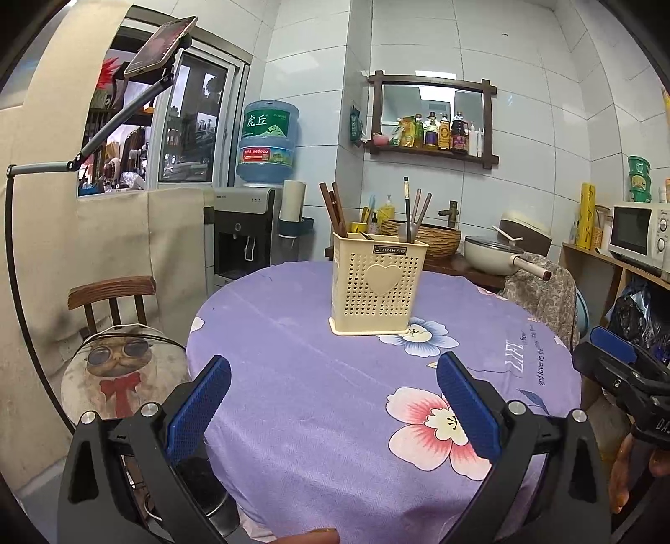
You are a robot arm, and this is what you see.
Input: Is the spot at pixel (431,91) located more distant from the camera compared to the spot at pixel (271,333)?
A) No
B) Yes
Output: B) Yes
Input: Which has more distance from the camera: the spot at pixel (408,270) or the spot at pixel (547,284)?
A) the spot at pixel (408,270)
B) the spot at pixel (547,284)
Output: B) the spot at pixel (547,284)
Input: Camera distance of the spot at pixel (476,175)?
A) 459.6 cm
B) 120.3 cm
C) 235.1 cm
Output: B) 120.3 cm
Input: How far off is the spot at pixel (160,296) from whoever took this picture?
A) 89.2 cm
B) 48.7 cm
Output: A) 89.2 cm
